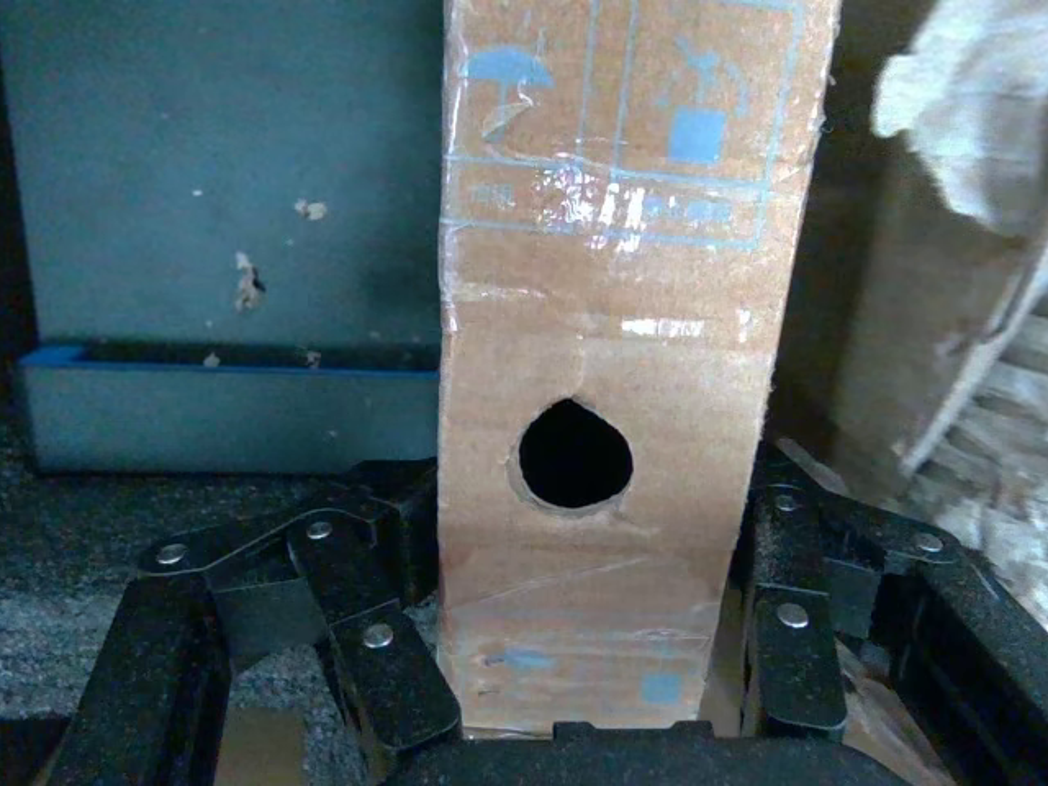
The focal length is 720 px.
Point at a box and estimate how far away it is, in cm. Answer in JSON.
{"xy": [632, 105], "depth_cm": 9.7}
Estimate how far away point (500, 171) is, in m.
0.100
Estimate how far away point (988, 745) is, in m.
0.089
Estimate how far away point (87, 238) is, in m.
0.251
